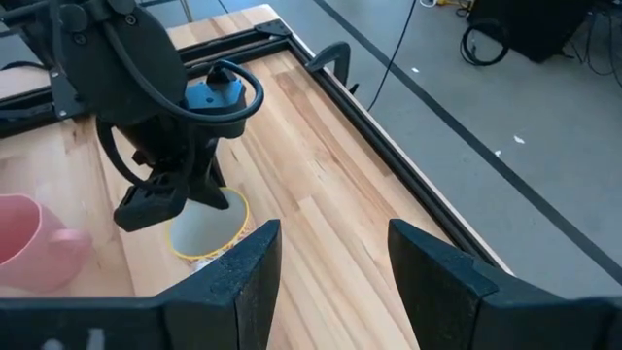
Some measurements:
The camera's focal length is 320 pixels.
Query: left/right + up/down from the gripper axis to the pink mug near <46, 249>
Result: 28.3 centimeters left, 12.8 centimeters down.
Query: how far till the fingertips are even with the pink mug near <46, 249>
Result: Around 18.1 centimeters.
